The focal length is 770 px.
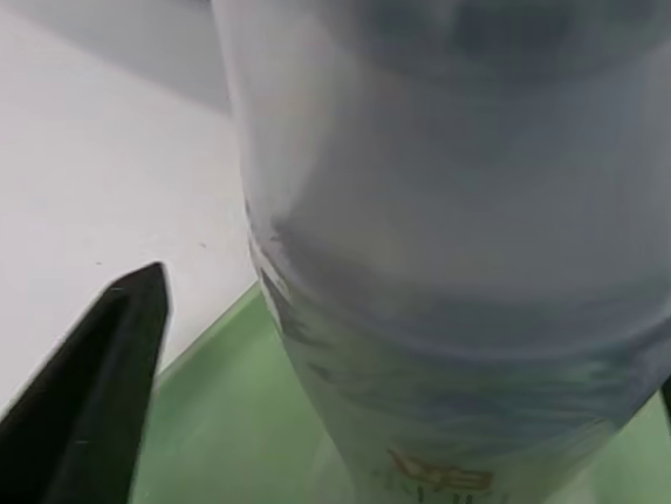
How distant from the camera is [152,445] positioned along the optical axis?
176 mm

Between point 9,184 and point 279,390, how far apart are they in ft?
0.39

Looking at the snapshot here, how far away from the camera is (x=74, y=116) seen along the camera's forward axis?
0.875ft

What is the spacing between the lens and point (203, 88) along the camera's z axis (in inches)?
10.89

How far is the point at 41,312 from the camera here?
207 millimetres

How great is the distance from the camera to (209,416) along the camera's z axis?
181 millimetres

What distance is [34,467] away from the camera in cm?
8.5

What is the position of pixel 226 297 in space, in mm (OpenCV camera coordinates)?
(-30, 13, 207)

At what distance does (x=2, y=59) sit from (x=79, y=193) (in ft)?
0.29

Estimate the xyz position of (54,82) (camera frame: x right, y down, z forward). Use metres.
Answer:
(-0.102, -0.060, 0.281)

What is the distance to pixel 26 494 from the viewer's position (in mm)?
83

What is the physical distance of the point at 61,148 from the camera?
25.5 cm

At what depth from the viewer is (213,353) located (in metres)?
0.19

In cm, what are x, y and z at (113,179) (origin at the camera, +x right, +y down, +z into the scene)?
(-7.0, -2.2, 24.3)
